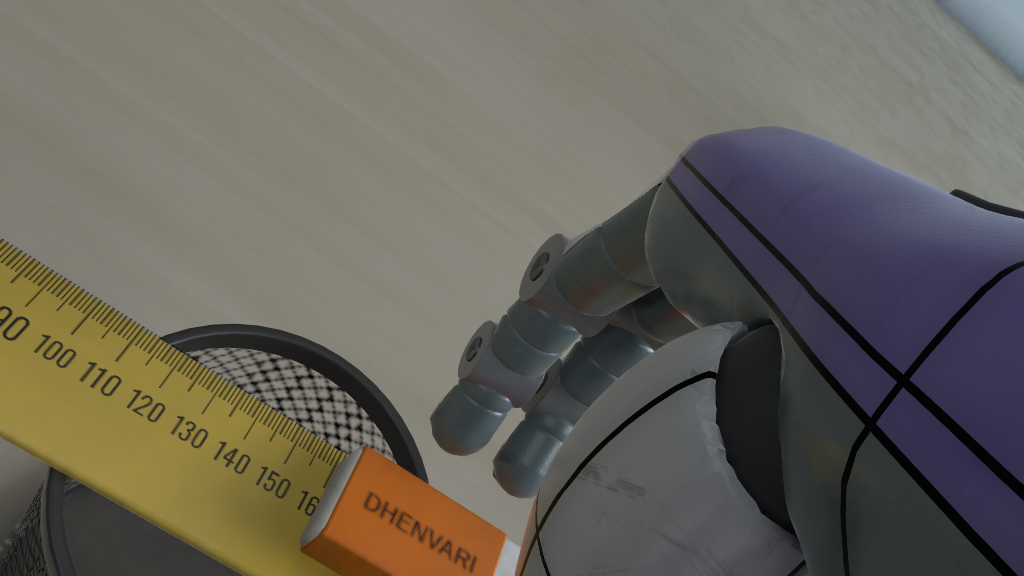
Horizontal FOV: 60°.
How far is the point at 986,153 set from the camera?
0.880 m

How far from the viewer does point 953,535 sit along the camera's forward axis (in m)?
0.060

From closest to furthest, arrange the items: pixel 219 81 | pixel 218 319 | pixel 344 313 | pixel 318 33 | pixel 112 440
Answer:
pixel 112 440
pixel 218 319
pixel 344 313
pixel 219 81
pixel 318 33

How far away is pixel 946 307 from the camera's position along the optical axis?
7.0cm

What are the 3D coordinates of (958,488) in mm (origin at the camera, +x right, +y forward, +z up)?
(31, 61, -14)

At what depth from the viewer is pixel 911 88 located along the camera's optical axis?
2.799ft

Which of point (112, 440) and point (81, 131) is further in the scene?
point (81, 131)

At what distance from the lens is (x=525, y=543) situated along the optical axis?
0.354 feet

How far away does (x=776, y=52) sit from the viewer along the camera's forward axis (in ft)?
2.343

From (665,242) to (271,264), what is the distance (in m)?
0.244

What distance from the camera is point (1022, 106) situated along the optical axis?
1.040 meters

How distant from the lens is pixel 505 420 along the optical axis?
1.194ft

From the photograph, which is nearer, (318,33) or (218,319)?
(218,319)

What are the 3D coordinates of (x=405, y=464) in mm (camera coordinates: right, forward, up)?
(-26, 214, -42)

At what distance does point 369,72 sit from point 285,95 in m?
0.053

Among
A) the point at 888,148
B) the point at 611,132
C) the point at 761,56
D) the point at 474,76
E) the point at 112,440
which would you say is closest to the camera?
the point at 112,440

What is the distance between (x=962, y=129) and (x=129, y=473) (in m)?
0.895

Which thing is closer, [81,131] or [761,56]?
[81,131]

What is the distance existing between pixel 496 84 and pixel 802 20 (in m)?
0.422

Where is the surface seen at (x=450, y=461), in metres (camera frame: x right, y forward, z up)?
(-0.023, 0.338, -0.066)

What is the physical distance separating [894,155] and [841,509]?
2.445ft

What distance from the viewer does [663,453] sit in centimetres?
9.0
